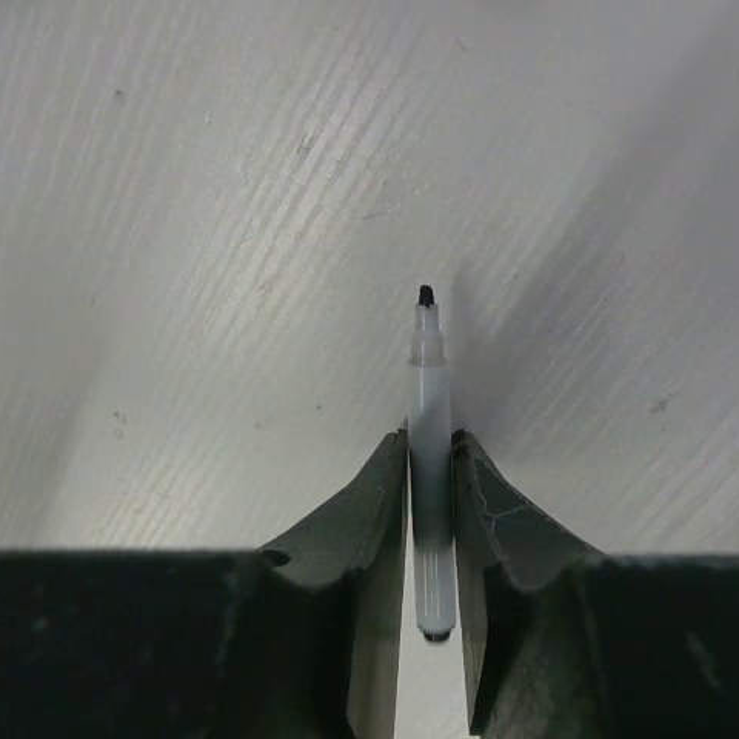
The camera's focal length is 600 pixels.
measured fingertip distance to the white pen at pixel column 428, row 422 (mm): 25
